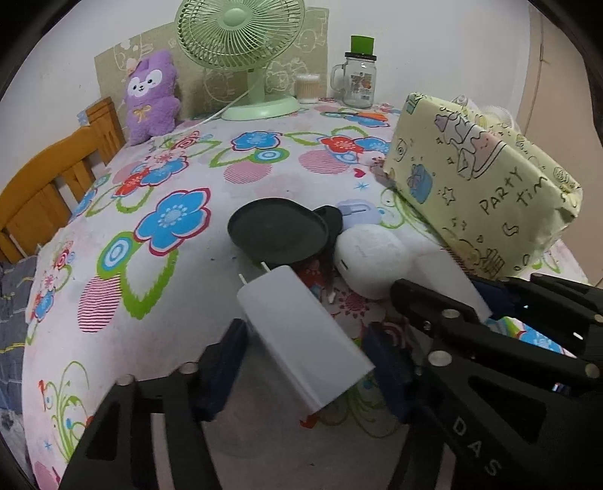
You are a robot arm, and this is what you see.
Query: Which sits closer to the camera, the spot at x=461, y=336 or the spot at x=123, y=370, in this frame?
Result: The spot at x=461, y=336.
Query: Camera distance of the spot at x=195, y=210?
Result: 19.4 centimeters.
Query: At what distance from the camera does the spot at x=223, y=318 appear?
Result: 12.9 centimeters.
